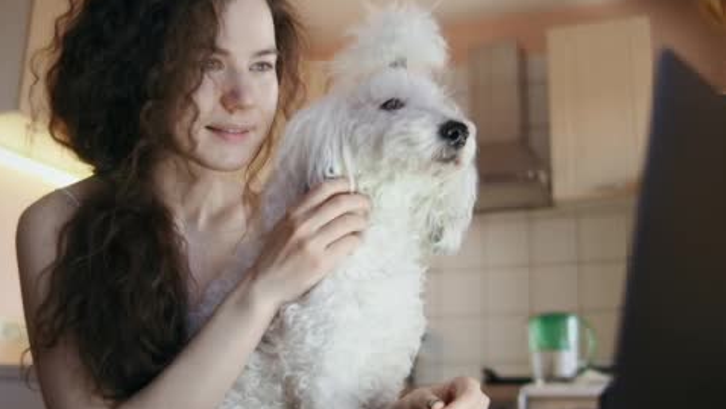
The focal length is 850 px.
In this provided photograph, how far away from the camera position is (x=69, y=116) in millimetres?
1193

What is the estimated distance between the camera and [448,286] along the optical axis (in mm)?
3901

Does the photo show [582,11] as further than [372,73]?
Yes

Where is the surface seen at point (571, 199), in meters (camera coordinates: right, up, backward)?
(0.85, 0.02, -3.48)

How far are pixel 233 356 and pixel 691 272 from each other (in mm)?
514

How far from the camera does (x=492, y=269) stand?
12.6 feet

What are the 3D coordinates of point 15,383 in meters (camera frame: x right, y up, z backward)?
(-0.99, -0.51, -2.38)

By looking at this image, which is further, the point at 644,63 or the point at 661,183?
the point at 644,63

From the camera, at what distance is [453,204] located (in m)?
1.10

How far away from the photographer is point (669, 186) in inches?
15.4

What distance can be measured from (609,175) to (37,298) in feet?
9.12

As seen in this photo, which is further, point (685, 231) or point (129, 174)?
point (129, 174)

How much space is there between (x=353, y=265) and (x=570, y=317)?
2495 millimetres

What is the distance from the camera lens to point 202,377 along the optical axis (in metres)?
0.83

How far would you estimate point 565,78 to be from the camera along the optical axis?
11.8 ft

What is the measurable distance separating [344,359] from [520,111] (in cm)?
307

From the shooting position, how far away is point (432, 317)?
12.8 feet

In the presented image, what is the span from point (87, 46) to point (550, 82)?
2725mm

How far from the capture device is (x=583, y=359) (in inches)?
136

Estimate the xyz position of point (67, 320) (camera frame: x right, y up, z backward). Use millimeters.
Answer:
(-338, -132, -955)

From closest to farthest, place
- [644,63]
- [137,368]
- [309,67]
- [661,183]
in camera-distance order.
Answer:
[661,183] → [137,368] → [309,67] → [644,63]

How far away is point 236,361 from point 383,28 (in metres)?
0.47

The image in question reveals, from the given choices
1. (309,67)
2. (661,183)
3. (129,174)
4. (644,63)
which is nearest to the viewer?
(661,183)
